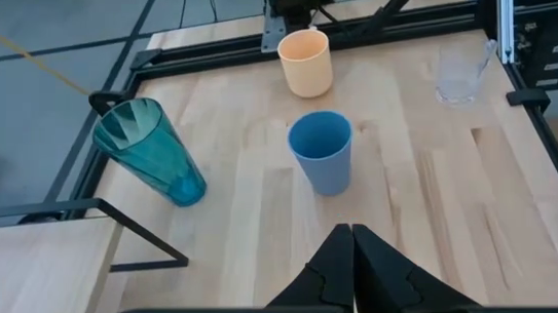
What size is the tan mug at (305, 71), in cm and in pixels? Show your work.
Physical span ≈ 11.4 cm
Endpoints: (301, 30), (309, 97)
Apparent span = sqrt((309 - 301)^2 + (97 - 30)^2) = 67 px
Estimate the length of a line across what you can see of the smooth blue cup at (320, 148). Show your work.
Physical span ≈ 11.5 cm
Endpoints: (320, 111), (320, 193)
Apparent span = 193 - 111 = 82 px
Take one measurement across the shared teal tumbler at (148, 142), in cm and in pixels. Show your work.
Physical span ≈ 8.1 cm
Endpoints: (129, 169), (167, 117)
Apparent span = sqrt((167 - 129)^2 + (169 - 117)^2) = 64 px
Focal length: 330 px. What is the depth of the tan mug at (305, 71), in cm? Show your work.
Distance from the camera = focal length * physical span / apparent span = 330 * 11.4 / 67 = 56.1 cm
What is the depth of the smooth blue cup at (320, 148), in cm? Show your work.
Distance from the camera = focal length * physical span / apparent span = 330 * 11.5 / 82 = 46.3 cm
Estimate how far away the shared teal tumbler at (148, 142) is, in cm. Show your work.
Distance from the camera = focal length * physical span / apparent span = 330 * 8.1 / 64 = 41.8 cm
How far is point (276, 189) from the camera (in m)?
0.51
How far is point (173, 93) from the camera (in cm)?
68.4
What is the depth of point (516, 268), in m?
0.39
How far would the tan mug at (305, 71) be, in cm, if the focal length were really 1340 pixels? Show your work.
Distance from the camera = focal length * physical span / apparent span = 1340 * 11.4 / 67 = 228.0 cm
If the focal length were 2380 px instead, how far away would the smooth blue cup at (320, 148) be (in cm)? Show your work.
Distance from the camera = focal length * physical span / apparent span = 2380 * 11.5 / 82 = 333.8 cm
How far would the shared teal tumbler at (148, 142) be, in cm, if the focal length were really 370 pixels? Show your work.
Distance from the camera = focal length * physical span / apparent span = 370 * 8.1 / 64 = 46.8 cm
